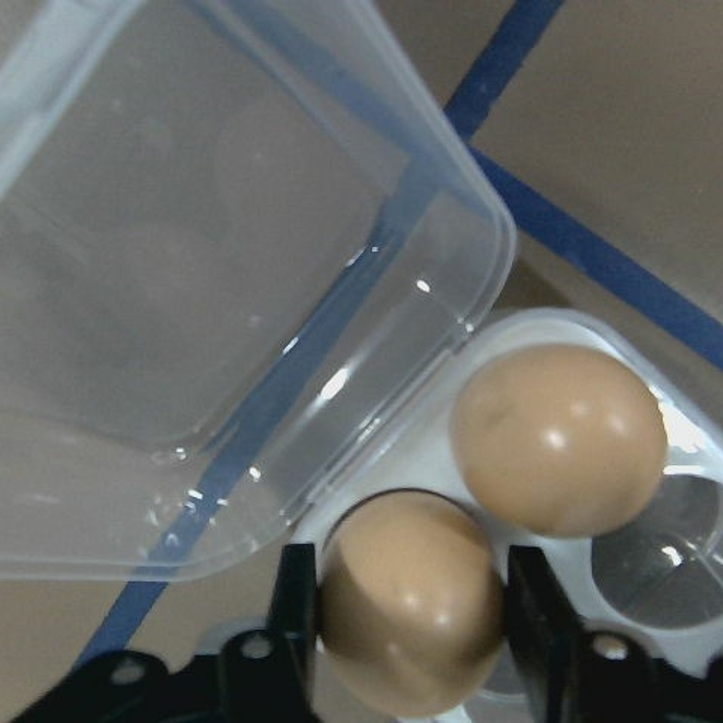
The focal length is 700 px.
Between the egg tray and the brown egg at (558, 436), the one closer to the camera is the brown egg.
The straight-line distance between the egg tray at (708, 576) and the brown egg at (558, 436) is 8.2 centimetres.
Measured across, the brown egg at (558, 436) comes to 4.4 centimetres.
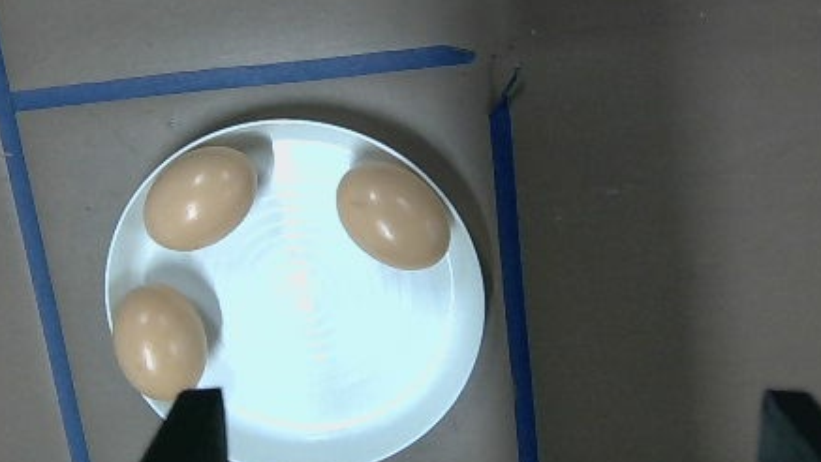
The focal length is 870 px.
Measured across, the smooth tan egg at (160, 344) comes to 4.2 centimetres.
